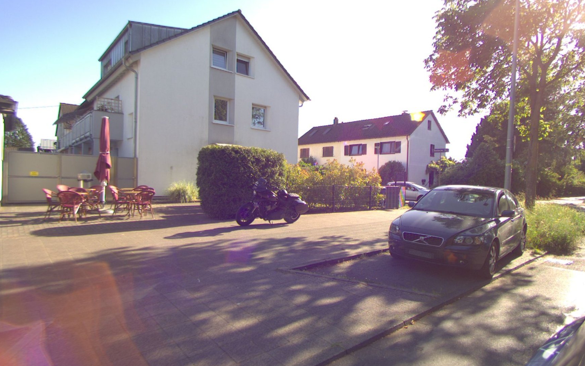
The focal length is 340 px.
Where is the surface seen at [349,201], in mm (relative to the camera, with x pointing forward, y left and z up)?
(14327, -2385, -738)

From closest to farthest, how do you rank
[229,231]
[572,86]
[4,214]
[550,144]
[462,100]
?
[229,231]
[4,214]
[462,100]
[572,86]
[550,144]

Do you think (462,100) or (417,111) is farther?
(417,111)

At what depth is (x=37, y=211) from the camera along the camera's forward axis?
10046 mm

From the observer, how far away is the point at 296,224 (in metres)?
9.71

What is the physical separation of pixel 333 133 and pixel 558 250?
3661 cm

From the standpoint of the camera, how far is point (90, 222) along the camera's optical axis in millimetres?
8637

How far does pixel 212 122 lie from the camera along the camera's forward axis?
57.6ft

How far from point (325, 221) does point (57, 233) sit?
7004 millimetres

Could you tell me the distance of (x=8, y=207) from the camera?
11.0 m

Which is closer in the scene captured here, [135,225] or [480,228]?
[480,228]

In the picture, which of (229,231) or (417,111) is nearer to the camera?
(229,231)

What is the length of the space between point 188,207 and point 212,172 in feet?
12.1

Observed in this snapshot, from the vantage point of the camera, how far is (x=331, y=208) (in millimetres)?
13774

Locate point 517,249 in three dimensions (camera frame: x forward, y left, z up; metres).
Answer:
(7.54, -4.92, -1.39)

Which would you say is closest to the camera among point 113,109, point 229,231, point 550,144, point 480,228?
point 480,228

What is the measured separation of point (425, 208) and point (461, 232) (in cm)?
130

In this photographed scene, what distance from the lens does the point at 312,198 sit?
13.0m

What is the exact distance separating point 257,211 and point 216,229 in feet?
4.46

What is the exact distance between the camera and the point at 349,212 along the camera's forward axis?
13.5 m

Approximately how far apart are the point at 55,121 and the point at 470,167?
34.5 meters

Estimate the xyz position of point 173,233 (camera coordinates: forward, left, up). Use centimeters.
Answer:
(764, 274, -113)

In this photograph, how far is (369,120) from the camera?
140 ft
